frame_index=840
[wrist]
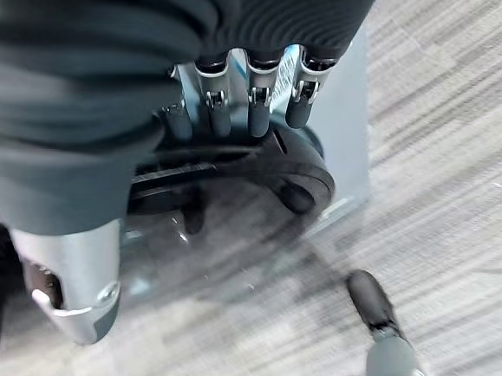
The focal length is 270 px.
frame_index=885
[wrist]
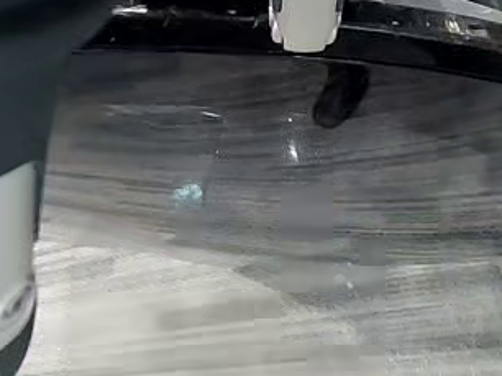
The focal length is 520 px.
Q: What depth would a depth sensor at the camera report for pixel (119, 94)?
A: The camera is 202 mm from pixel (119, 94).
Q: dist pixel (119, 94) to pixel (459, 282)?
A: Around 612 mm.
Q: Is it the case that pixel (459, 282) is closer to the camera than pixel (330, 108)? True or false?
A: False.
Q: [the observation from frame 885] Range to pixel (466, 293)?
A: It's roughly 696 mm from the lens.
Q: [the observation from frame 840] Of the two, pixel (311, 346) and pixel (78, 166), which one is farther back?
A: Farther: pixel (311, 346)
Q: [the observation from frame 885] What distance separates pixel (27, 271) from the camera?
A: It's 79 mm away.
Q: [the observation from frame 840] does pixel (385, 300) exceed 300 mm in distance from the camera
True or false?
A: True.
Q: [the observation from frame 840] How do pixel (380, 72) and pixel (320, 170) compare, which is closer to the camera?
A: Pixel (320, 170) is closer.
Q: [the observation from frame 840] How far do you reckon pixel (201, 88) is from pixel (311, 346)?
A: Just about 626 mm.
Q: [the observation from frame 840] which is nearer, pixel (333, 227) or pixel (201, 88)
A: It's pixel (201, 88).
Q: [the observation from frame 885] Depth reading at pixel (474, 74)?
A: Depth: 148 mm.
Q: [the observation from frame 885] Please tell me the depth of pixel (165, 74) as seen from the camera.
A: Looks like 185 mm.
